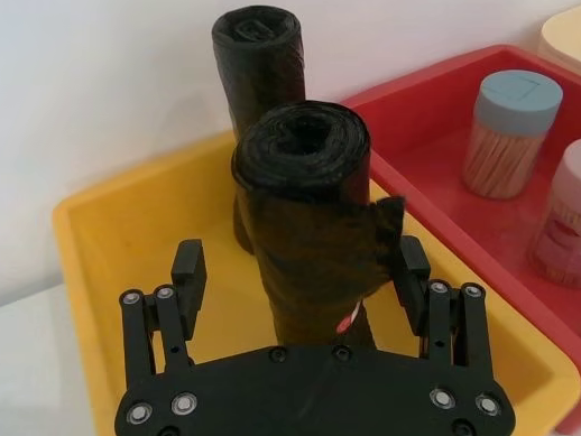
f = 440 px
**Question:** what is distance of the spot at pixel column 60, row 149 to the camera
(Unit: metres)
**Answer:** Roughly 0.274 m

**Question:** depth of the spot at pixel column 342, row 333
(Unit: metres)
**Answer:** Roughly 0.191 m

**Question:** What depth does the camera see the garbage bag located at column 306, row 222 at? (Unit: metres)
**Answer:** Roughly 0.136 m

